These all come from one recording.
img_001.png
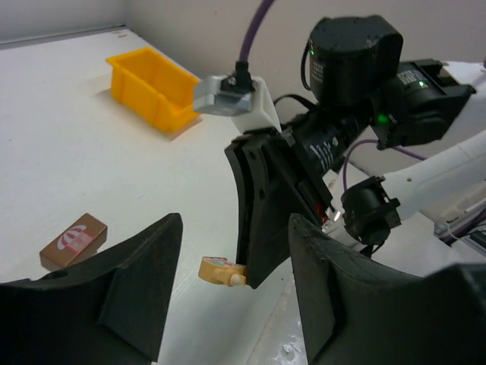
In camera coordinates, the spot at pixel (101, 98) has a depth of 59 cm.
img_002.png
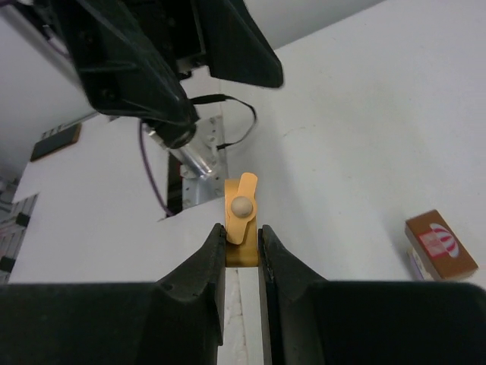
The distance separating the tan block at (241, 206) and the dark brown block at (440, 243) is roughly 21 cm.
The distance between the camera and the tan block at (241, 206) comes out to 14 cm.
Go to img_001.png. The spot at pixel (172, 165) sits 55 cm from the camera.
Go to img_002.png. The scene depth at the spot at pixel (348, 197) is 42 cm.
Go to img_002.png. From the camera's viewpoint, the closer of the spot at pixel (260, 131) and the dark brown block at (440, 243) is the dark brown block at (440, 243).
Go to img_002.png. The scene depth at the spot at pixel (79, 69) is 16 cm.
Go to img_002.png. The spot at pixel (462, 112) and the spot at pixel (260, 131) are 31 cm apart.
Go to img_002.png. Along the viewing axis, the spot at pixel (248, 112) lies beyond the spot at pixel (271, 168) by 9 cm.
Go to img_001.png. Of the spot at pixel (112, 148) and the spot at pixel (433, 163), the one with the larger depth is the spot at pixel (112, 148).
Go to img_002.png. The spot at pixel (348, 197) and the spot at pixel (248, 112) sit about 27 cm from each other.
